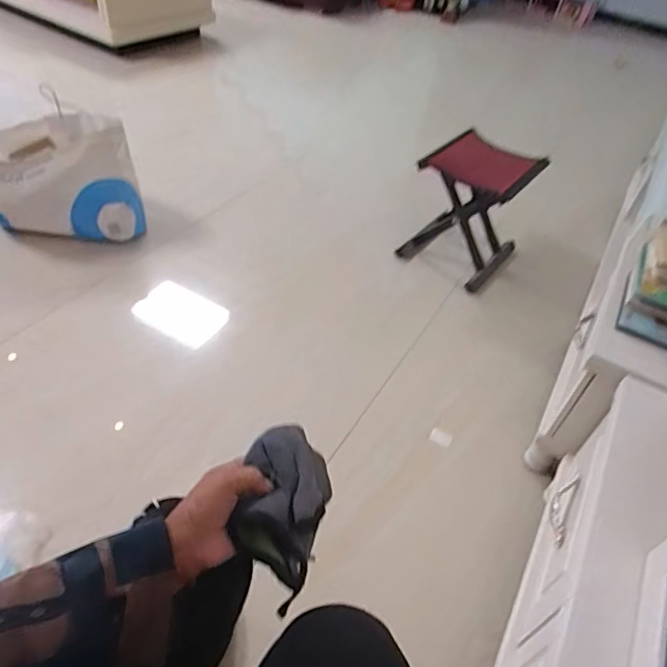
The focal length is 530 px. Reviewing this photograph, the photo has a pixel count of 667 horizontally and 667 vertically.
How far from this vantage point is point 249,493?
484mm

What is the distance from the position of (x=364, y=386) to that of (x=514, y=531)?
448 millimetres

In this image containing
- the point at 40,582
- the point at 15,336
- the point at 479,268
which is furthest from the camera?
the point at 479,268

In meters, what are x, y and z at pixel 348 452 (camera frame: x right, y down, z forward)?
(0.032, 0.250, 1.116)

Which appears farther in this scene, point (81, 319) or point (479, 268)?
point (479, 268)

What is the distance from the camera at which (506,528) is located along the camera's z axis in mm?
1062

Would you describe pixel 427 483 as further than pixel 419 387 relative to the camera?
No

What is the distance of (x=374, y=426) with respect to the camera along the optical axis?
1.178 metres

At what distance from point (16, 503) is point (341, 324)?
2.777 feet

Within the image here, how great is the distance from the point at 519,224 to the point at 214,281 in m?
1.066

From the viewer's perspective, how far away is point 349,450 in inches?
44.06

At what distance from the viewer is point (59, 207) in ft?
4.922

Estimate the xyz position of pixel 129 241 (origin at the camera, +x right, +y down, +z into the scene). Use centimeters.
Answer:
(-61.8, -27.7, 159.9)

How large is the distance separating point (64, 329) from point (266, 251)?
611 mm

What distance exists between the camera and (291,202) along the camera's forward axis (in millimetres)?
1826

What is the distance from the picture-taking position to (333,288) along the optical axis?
1.571 m

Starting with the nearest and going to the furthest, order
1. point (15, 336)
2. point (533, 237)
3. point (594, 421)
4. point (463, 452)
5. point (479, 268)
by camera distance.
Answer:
point (594, 421), point (463, 452), point (15, 336), point (479, 268), point (533, 237)

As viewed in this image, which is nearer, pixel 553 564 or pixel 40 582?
pixel 40 582

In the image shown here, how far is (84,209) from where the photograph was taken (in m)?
1.516

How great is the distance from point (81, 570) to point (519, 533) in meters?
0.889

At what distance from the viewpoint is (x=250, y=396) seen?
1.261m

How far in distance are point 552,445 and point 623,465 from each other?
0.265 meters

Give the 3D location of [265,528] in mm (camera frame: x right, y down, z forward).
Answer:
(-62, 177, 480)
